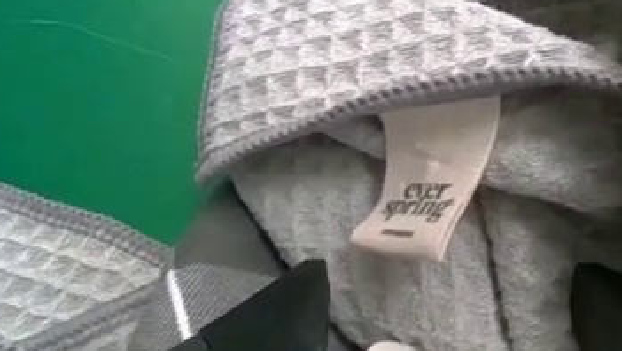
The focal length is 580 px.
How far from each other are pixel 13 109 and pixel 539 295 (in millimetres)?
153

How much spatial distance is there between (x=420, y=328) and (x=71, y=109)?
0.121 m

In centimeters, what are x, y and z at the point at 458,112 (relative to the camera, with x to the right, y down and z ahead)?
(2.8, -1.2, 10.4)

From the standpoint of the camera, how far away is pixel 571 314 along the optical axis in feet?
0.332

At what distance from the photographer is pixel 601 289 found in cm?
8.8

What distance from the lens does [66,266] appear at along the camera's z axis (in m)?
0.158

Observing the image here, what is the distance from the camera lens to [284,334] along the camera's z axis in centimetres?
7.8

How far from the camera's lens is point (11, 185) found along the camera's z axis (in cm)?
17.0

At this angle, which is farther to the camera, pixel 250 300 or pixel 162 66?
pixel 162 66

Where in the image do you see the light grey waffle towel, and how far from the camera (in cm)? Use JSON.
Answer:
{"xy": [505, 220], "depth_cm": 10.5}

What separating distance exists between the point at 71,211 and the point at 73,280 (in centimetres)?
1.9

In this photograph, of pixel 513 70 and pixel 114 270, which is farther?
pixel 114 270

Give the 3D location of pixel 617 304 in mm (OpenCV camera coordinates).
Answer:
(47, 20, 82)

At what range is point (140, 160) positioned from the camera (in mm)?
170

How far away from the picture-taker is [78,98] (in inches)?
7.05

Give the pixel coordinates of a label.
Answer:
(426,176)

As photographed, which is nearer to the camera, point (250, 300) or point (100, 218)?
point (250, 300)

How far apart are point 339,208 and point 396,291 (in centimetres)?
2.2

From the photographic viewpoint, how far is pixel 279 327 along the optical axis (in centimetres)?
7.8
